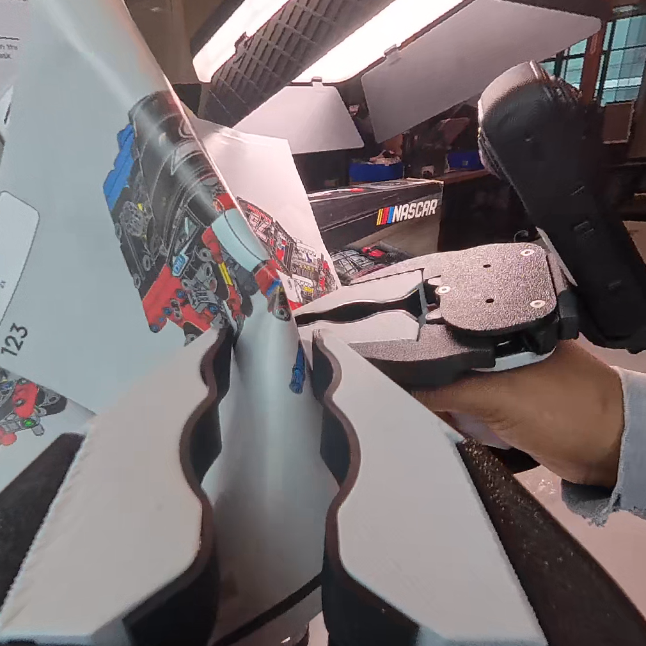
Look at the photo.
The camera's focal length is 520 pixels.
Who is nearer to the camera, the spot at (414, 598) or the spot at (70, 348)? Answer in JSON.
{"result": "spot at (414, 598)"}
which one is more distant the spot at (558, 337) or the spot at (128, 0)
Answer in JSON.
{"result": "spot at (128, 0)"}
From the spot at (429, 463), how far is the spot at (414, 598), in inches? Answer in JSON.
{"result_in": 1.1}
What's the 3D distance the spot at (352, 11) to the spot at (558, 337), in inches? Answer in JSON.
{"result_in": 9.1}
